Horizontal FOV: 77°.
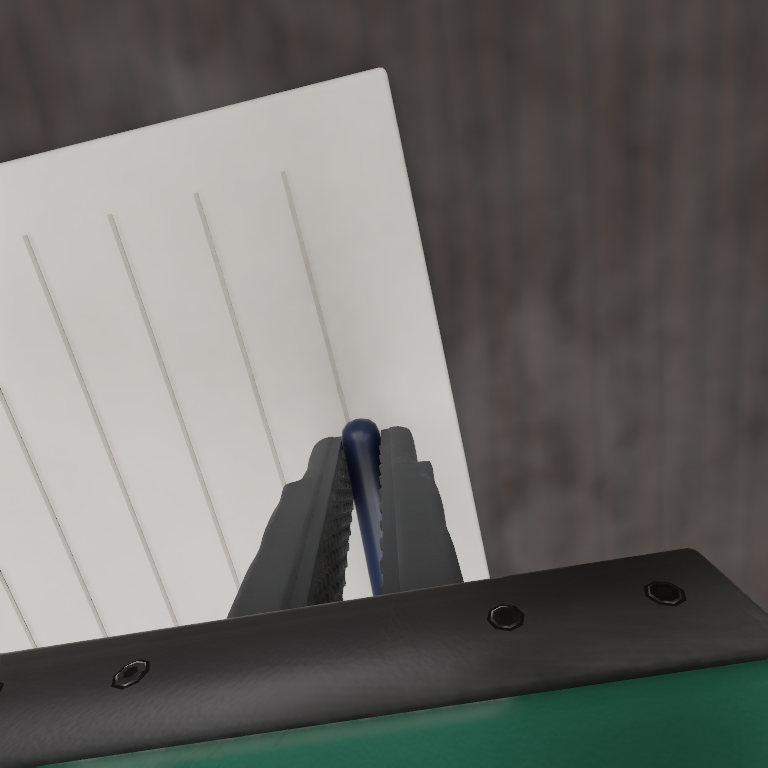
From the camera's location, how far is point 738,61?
0.663 ft

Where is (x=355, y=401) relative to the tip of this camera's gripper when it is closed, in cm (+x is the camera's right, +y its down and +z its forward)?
(-0.7, -2.1, 4.2)

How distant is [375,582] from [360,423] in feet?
0.20

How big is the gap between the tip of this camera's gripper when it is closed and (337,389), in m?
0.05

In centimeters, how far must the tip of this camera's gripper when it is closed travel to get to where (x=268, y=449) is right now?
6.8

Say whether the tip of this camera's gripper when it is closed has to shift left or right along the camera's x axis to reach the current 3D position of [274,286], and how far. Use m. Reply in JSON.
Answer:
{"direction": "left", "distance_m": 0.042}

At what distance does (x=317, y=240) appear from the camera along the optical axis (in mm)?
208

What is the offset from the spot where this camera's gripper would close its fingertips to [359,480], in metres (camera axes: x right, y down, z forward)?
(-0.002, 0.005, -0.012)

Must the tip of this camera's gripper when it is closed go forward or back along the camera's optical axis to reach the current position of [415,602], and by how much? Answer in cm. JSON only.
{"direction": "back", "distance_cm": 11.5}

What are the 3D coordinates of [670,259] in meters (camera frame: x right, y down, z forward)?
(0.131, -0.057, 0.220)

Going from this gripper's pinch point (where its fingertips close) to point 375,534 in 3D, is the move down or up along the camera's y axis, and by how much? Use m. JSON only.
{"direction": "down", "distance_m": 0.026}

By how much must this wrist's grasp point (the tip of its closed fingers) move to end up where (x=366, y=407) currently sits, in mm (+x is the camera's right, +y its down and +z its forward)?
(-2, -18, 43)

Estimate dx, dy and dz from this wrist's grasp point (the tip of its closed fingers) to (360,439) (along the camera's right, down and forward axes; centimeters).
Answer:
(-0.2, -1.0, -1.6)

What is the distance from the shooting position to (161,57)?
0.650 ft

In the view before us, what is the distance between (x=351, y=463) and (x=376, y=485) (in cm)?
1.2

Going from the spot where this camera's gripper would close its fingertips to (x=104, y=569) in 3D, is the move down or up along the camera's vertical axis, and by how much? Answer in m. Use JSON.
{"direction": "down", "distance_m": 0.064}

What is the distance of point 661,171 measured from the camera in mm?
212

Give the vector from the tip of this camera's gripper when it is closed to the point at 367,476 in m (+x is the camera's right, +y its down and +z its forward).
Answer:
(0.001, 0.003, -0.013)

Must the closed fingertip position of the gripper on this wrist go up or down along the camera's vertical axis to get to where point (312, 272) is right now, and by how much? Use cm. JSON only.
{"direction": "up", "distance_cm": 7.8}
